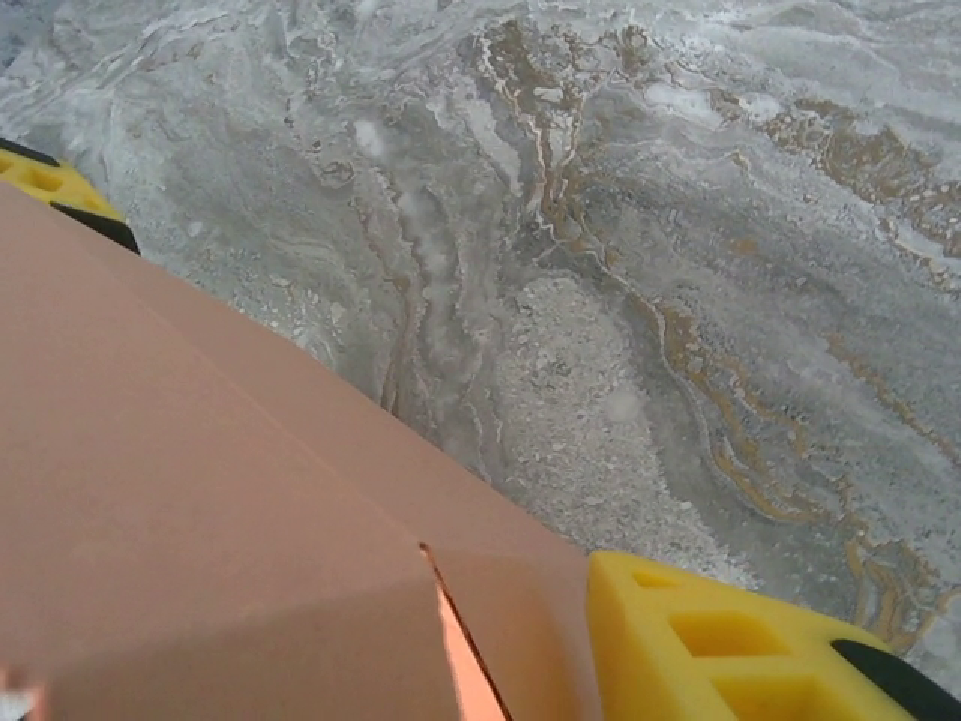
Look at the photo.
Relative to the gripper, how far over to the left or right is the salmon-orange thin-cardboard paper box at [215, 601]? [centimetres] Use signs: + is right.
-2.7
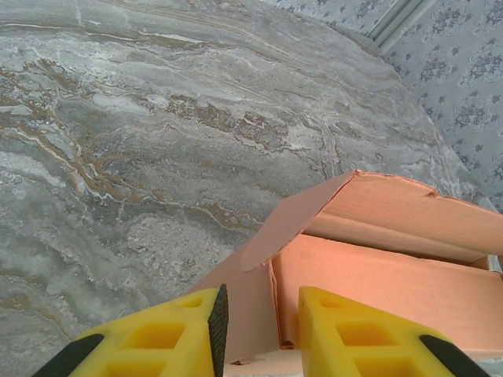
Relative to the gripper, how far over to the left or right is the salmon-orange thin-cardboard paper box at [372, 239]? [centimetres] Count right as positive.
4.9
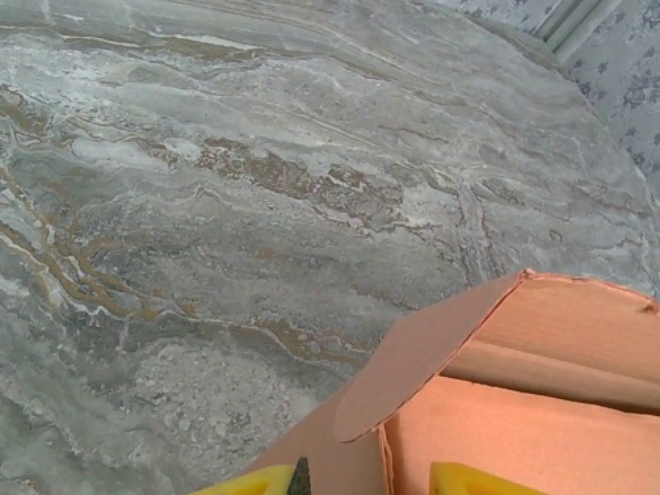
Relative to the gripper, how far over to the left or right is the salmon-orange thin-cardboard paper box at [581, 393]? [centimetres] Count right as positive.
6.0
